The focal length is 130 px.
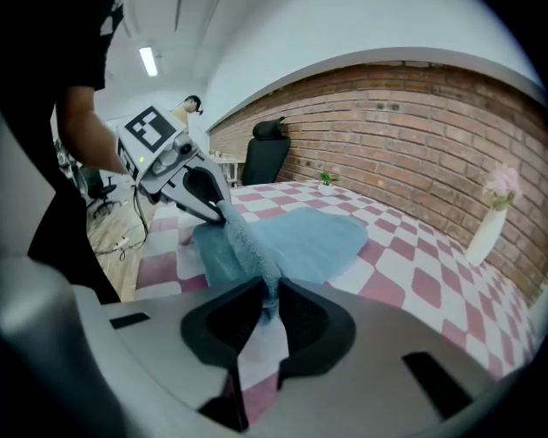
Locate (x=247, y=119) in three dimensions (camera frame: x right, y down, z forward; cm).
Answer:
(-31.7, -121.1, 133.6)

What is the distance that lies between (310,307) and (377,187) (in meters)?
0.676

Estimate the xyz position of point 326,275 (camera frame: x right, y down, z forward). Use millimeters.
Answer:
(68, 74, 158)

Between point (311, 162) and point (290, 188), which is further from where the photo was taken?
point (311, 162)

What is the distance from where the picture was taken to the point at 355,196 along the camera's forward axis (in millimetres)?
553

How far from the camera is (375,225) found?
1.049ft

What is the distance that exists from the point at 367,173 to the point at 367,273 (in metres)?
0.566

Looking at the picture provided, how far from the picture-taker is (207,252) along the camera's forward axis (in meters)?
0.165

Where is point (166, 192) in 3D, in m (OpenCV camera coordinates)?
(-0.145, -0.035, 0.145)

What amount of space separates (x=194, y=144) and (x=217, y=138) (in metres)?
3.200

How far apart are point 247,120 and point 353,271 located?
178.1 cm

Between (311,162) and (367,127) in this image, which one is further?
(311,162)

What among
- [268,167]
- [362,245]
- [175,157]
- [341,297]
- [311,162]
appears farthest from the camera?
[268,167]

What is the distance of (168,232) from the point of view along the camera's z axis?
22.6 centimetres

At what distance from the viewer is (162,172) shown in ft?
0.451

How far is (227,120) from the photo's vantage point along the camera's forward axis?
6.339ft

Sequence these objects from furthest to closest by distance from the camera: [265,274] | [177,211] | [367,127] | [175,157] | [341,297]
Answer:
1. [367,127]
2. [177,211]
3. [175,157]
4. [265,274]
5. [341,297]

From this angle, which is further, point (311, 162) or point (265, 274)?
point (311, 162)

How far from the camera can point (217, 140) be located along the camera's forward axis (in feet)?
8.529

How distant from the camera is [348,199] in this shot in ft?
1.616

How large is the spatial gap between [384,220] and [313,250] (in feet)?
1.124

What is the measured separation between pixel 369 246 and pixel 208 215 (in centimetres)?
30.6
